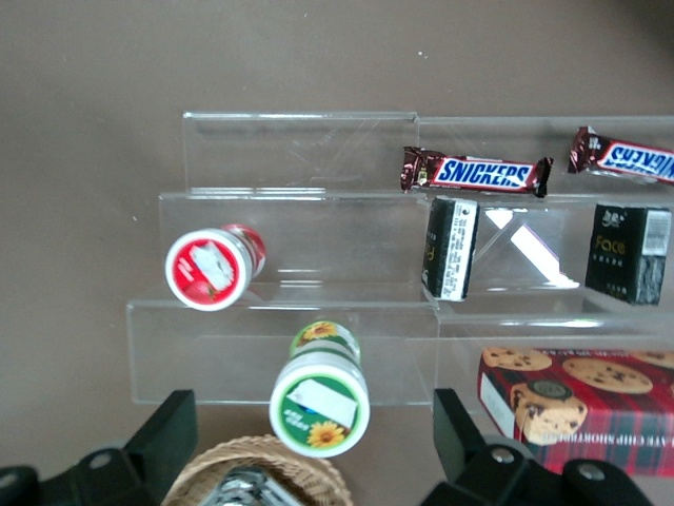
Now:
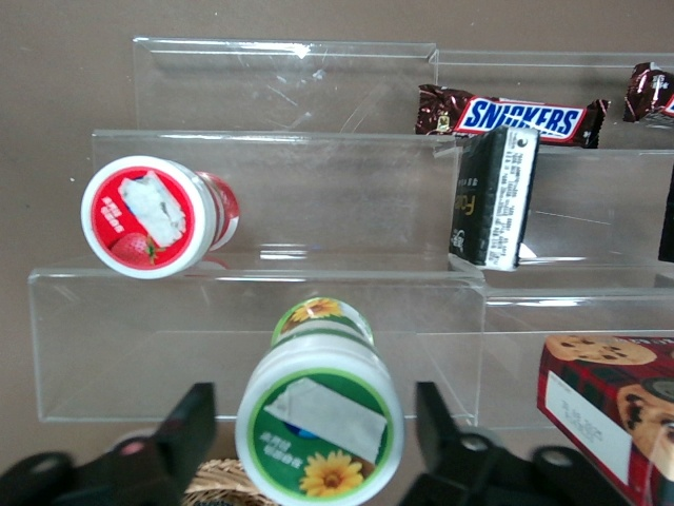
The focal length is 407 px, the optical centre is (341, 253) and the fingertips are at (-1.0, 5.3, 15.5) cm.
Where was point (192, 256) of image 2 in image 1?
[237, 296]
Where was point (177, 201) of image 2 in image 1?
[227, 261]
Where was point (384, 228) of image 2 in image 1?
[373, 263]
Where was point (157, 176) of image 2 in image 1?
[214, 244]
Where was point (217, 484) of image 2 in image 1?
[250, 453]
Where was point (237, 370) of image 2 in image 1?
[268, 364]
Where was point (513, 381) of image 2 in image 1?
[462, 378]
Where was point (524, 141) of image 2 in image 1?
[467, 211]
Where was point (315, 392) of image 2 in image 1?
[315, 387]
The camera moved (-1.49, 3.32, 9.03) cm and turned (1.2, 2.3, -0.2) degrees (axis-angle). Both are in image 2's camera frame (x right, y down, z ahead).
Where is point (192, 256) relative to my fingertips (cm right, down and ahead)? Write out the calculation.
In image 1: (237, 296)
Lens distortion: small
Without the rotation = (237, 296) rotated by (-1.2, -2.3, 0.2) degrees = (219, 305)
Parallax in y = 305 − 256 = 49 px
Pixels from centre = 305 − 253 = 52 px
Depth = (focal length × move down − pixels from centre × move ahead) ÷ parallax = (407 × 3.32 − 52 × 9.03) ÷ 49 = (1351.24 − 469.56) ÷ 49 = 881.68 ÷ 49 = 18.0 cm
Right of the camera = (x − centre x) × depth ÷ focal length = (192 − 341) × 18.0 ÷ 407 = -6.6 cm
Down from the camera = (y − centre y) × depth ÷ focal length = (256 − 253) × 18.0 ÷ 407 = 0.1 cm
From the fingertips = (right, down, depth) − fingertips = (-6.6, 0.1, 18.0) − (-1.0, 5.3, 15.5) = (-5.6, -5.2, 2.5) cm
Is that point where the fingertips would close? no
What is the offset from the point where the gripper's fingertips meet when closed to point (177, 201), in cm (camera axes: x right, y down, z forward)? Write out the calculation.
In image 1: (227, 261)
Lens distortion: small
Without the rotation = (227, 261) rotated by (-1.2, -2.3, 0.2) degrees = (209, 269)
Parallax in y = 269 − 201 = 68 px
Pixels from centre = 269 − 253 = 16 px
Depth = (focal length × move down − pixels from centre × move ahead) ÷ parallax = (407 × 3.32 − 16 × 9.03) ÷ 68 = (1351.24 − 144.48) ÷ 68 = 1206.76 ÷ 68 = 17.7 cm
Right of the camera = (x − centre x) × depth ÷ focal length = (177 − 341) × 17.7 ÷ 407 = -7.1 cm
Down from the camera = (y − centre y) × depth ÷ focal length = (201 − 253) × 17.7 ÷ 407 = -2.3 cm
From the fingertips = (right, down, depth) − fingertips = (-7.1, -2.3, 17.7) − (-1.0, 5.3, 15.5) = (-6.1, -7.6, 2.2) cm
Is that point where the fingertips would close? no
